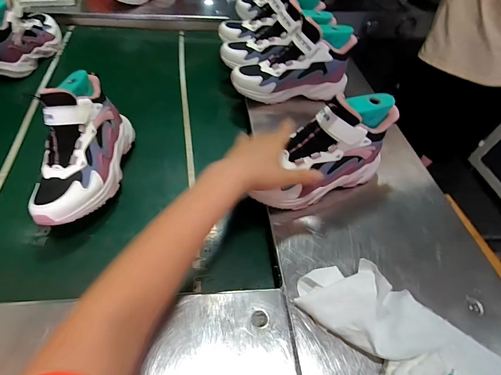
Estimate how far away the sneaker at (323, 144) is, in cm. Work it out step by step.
Edge pixels: (270, 207), (392, 96)
Real size across the view ~ 23.7 cm
Apparent size = sqrt((392 - 270)**2 + (207 - 96)**2) = 165 px
Focal length ~ 300 px
Depth = focal length * real size / apparent size = 300 * 23.7 / 165 = 43.1 cm
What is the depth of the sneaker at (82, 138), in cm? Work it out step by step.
Edge pixels: (82, 69), (66, 224)
Real size across the view ~ 23.3 cm
Apparent size = sqrt((82 - 66)**2 + (224 - 69)**2) = 156 px
Depth = focal length * real size / apparent size = 300 * 23.3 / 156 = 44.8 cm
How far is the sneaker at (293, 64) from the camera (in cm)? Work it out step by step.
Edge pixels: (258, 102), (353, 32)
Real size across the view ~ 23.3 cm
Apparent size = sqrt((353 - 258)**2 + (102 - 32)**2) = 118 px
Depth = focal length * real size / apparent size = 300 * 23.3 / 118 = 59.2 cm
